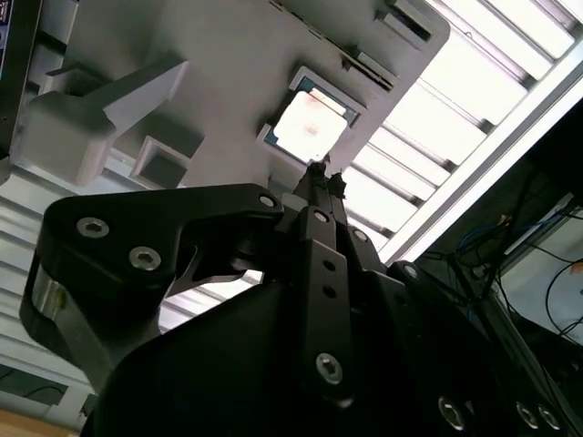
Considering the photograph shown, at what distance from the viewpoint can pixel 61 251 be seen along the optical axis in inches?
2.71

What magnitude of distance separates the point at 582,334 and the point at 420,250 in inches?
61.11

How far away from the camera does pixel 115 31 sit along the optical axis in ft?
0.800

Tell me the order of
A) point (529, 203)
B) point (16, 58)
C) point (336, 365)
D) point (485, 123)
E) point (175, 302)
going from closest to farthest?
1. point (336, 365)
2. point (16, 58)
3. point (485, 123)
4. point (175, 302)
5. point (529, 203)

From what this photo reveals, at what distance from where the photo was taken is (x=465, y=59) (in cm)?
25.3

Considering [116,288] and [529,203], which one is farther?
[529,203]

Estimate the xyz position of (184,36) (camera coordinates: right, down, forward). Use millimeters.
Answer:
(-72, -123, 244)

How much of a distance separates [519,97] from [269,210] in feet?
0.828

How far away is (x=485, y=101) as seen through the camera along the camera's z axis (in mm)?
269

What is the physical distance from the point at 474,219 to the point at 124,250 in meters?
1.399

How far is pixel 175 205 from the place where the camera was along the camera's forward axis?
9.3cm

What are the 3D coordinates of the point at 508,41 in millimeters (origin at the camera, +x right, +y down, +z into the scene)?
(152, -122, 247)

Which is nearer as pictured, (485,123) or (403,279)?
(403,279)

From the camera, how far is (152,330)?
0.073 meters

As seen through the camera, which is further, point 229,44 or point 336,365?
point 229,44

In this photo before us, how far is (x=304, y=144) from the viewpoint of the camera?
26.9cm

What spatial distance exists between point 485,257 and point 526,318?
33.0cm

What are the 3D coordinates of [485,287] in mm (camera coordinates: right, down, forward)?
(572, 206, 1047)

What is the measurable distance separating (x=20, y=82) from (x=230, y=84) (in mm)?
148

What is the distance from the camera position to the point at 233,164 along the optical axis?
29.4cm

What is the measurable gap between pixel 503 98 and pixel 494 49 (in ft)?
0.123

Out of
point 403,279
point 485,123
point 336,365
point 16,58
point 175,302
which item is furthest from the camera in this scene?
point 175,302

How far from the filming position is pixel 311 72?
9.61 inches
